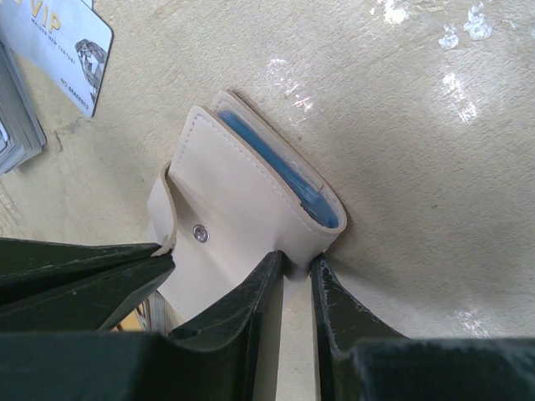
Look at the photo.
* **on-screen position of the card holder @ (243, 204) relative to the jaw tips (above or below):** above
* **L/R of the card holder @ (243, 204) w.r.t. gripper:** left
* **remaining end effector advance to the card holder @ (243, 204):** 1.7cm
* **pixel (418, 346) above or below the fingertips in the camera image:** below
